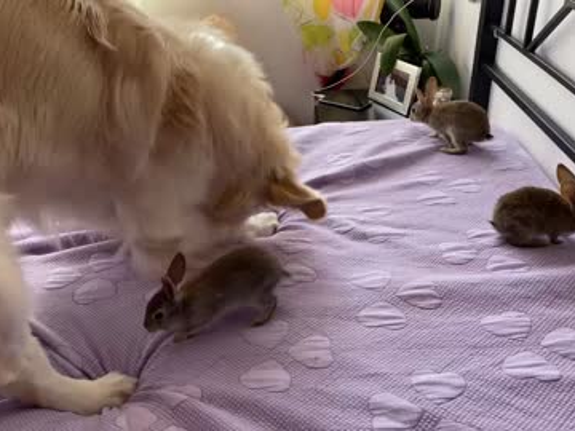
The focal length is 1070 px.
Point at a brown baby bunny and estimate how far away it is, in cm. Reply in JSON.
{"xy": [214, 292], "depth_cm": 111.9}
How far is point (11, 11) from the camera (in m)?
1.045
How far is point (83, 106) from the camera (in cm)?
108.9
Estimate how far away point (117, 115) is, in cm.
110.6
